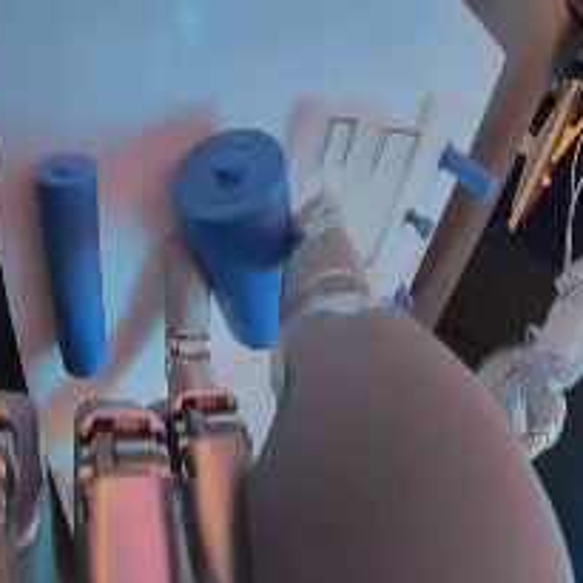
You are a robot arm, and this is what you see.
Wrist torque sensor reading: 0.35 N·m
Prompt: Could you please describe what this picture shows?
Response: A robotic hand with metallic fingers is holding a blue, roughly cylindrical object over a pale surface, with another slimmer blue cylinder to the left and a few small blue pieces to the right.

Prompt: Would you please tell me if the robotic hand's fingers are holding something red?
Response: No, the object at the fingers is blue.

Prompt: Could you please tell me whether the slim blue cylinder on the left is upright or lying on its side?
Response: It appears to be standing upright.

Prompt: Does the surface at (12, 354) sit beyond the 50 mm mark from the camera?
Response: yes

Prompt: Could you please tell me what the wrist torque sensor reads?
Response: 0.35 N·m

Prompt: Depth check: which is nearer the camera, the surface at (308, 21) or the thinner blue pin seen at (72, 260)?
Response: thinner blue pin seen at (72, 260)

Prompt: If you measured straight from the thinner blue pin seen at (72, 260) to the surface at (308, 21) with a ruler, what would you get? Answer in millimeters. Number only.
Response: 100

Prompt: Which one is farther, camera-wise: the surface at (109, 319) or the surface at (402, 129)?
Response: surface at (402, 129)

